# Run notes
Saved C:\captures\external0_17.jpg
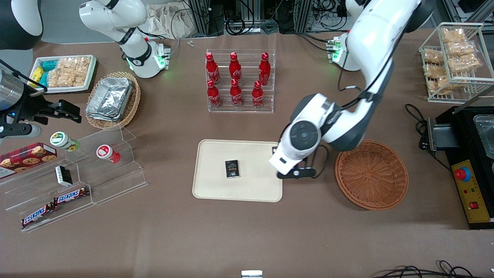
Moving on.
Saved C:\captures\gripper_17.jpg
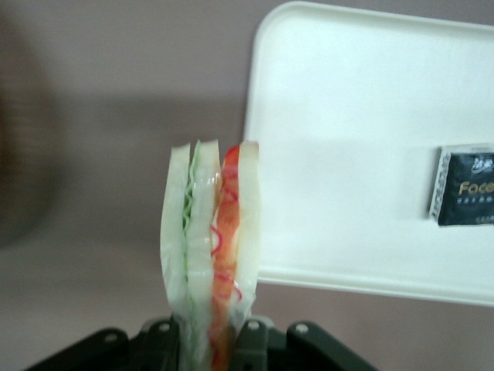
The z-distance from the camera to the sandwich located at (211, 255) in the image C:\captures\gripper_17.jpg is 12.8cm.
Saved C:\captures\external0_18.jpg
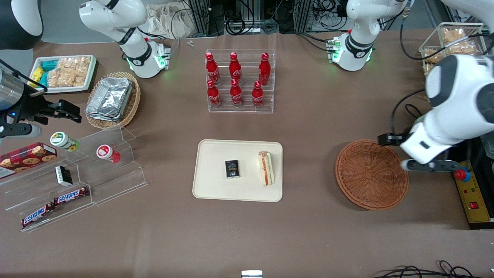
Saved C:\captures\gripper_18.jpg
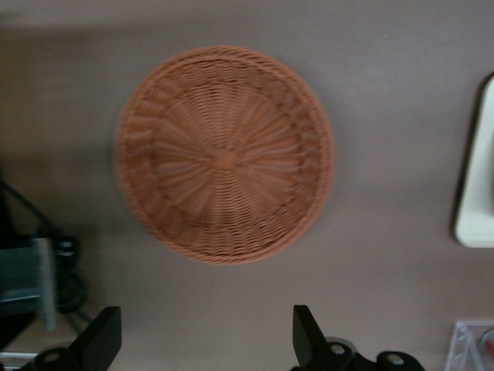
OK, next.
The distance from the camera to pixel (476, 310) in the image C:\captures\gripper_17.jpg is 34.4cm.
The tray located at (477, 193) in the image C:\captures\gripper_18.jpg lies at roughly 45.5cm from the camera.
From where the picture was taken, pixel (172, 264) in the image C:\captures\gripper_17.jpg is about 13.0cm away.
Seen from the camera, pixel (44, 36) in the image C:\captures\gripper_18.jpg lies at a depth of 41.6cm.
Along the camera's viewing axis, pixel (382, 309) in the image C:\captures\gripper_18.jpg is 51.7cm out.
